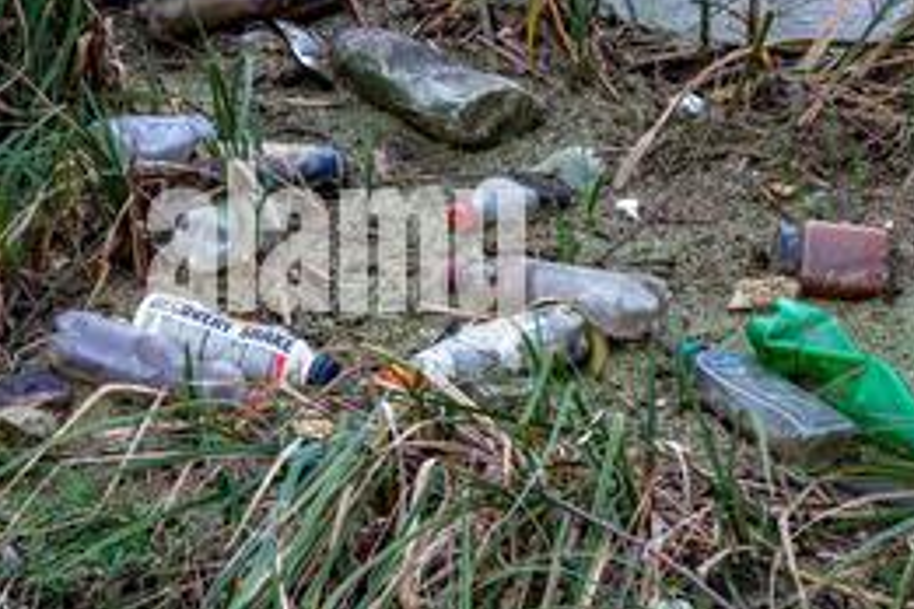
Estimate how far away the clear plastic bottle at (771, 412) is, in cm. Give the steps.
Endpoints: (687, 353), (842, 457)
True size ~ 19.1 cm
Size in pixels = sqrt((842 - 687)**2 + (457 - 353)**2) = 187 px
Focal length ~ 2350 px
Depth = focal length * true size / size in pixels = 2350 * 19.1 / 187 = 240.0 cm
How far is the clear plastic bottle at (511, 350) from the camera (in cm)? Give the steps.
Endpoints: (413, 367), (589, 327)
True size ~ 19.4 cm
Size in pixels = sqrt((589 - 413)**2 + (367 - 327)**2) = 180 px
Depth = focal length * true size / size in pixels = 2350 * 19.4 / 180 = 253.3 cm
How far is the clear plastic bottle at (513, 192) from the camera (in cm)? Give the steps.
Endpoints: (449, 218), (573, 190)
True size ~ 15.6 cm
Size in pixels = sqrt((573 - 449)**2 + (218 - 190)**2) = 127 px
Depth = focal length * true size / size in pixels = 2350 * 15.6 / 127 = 288.7 cm
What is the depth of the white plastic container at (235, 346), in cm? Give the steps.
Endpoints: (134, 313), (336, 374)
True size ~ 23.3 cm
Size in pixels = sqrt((336 - 134)**2 + (374 - 313)**2) = 211 px
Depth = focal length * true size / size in pixels = 2350 * 23.3 / 211 = 259.5 cm
